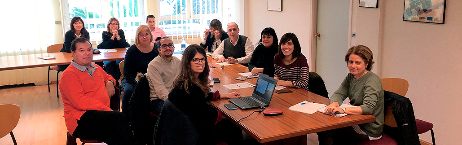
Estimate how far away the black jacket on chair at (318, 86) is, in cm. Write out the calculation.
Edge pixels: (309, 71), (328, 97)
Actual size ≈ 28.2 cm
Size in pixels = √((328 - 309)² + (97 - 71)²) = 32 px
Focal length ≈ 400 px
Distance from the camera = focal length · actual size / size in pixels = 400 · 28.2 / 32 = 352.5 cm
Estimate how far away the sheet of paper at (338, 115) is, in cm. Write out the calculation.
Edge pixels: (319, 112), (355, 106)
Actual size ≈ 25.7 cm
Size in pixels = √((355 - 319)² + (112 - 106)²) = 36 px
Distance from the camera = focal length · actual size / size in pixels = 400 · 25.7 / 36 = 285.6 cm
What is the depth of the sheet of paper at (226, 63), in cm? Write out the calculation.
Edge pixels: (215, 63), (236, 63)
Actual size ≈ 25.4 cm
Size in pixels = 236 - 215 = 21 px
Distance from the camera = focal length · actual size / size in pixels = 400 · 25.4 / 21 = 483.8 cm
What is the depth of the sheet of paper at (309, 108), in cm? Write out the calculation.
Edge pixels: (288, 109), (326, 105)
Actual size ≈ 27.2 cm
Size in pixels = √((326 - 288)² + (109 - 105)²) = 38 px
Distance from the camera = focal length · actual size / size in pixels = 400 · 27.2 / 38 = 286.3 cm
